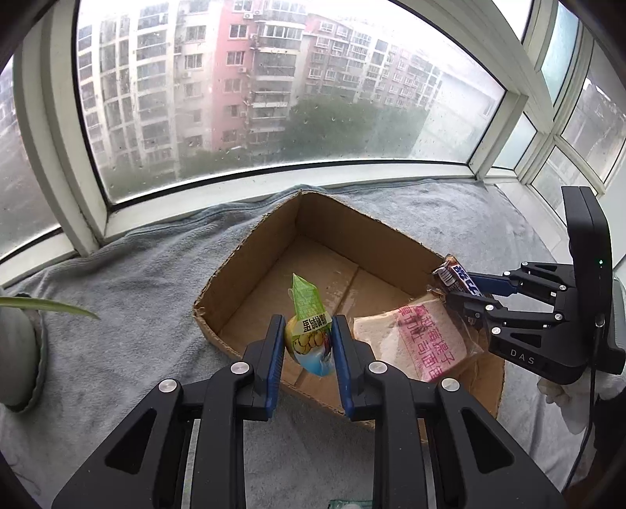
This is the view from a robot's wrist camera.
<question>Looking at the egg packet @ [307, 331], how wide is it in centimeters? Number only.</question>
<answer>2.2</answer>
<question>What's the range from the camera to the cardboard box in centimeters? Number only.</question>
<answer>26.5</answer>
